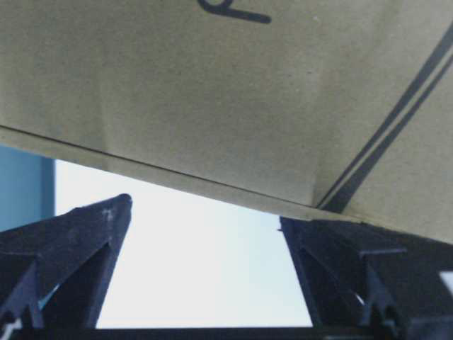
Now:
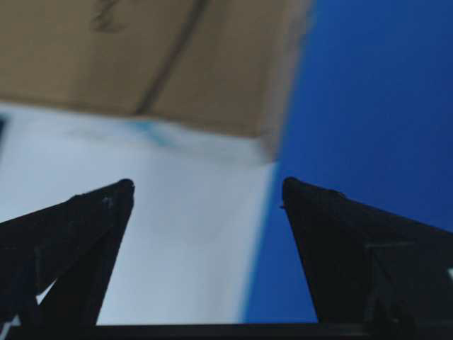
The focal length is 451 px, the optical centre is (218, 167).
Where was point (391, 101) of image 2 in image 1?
out of view
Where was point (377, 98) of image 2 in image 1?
out of view
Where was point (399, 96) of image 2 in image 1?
out of view
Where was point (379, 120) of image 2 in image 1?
out of view
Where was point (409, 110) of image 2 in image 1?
out of view
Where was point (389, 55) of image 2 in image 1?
out of view
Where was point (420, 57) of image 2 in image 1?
out of view
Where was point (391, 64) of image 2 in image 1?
out of view
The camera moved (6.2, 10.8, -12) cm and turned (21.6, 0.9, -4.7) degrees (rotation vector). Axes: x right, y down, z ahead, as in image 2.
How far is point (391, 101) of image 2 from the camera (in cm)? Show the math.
In image 1: out of view, so can't triangulate
Depth ≈ 35.7 cm
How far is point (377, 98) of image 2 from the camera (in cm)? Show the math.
In image 1: out of view, so can't triangulate
Depth ≈ 35.9 cm
